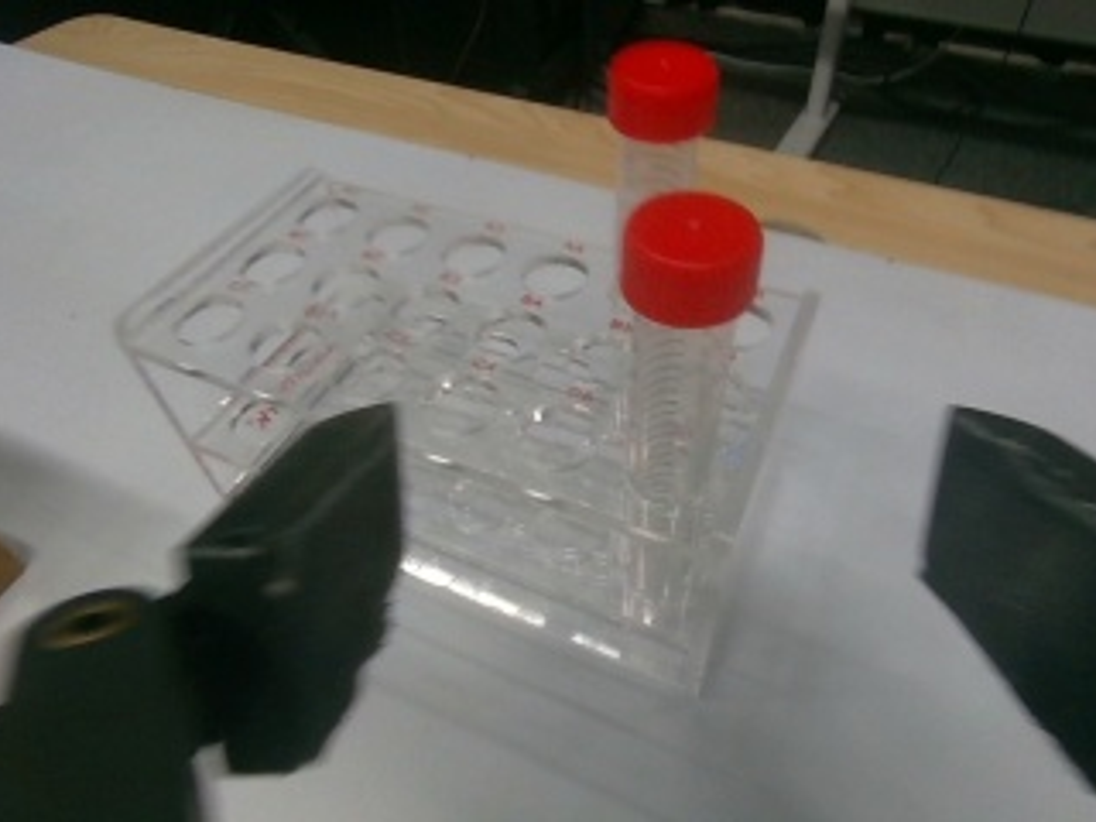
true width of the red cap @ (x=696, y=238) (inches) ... 0.8
